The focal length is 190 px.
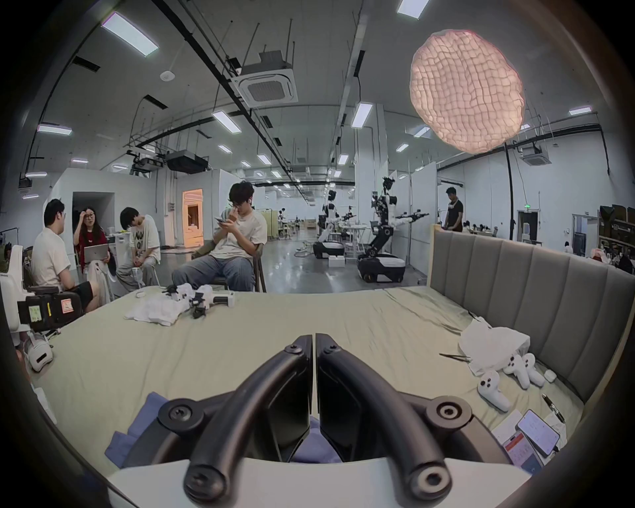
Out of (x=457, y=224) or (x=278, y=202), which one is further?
(x=278, y=202)

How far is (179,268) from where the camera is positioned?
1073 millimetres

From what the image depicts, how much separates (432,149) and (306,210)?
5882mm

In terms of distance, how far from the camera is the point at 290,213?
727.6 centimetres

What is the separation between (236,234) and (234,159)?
23.493 ft

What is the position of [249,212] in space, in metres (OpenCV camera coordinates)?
(-0.612, -0.378, 1.597)

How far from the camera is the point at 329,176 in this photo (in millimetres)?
7214

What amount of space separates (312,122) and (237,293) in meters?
6.879

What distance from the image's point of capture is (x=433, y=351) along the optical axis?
480 millimetres

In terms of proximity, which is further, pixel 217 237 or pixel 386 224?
pixel 386 224

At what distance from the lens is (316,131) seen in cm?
613.7

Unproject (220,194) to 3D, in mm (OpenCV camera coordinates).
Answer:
(-3661, -2244, 6272)

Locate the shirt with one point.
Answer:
(144,423)

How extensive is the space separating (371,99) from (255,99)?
4.006m

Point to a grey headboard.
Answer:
(515,292)

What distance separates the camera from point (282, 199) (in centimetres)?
733.8

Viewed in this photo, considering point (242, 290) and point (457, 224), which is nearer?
point (242, 290)

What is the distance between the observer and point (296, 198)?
24.400 ft

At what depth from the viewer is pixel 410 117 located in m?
5.132
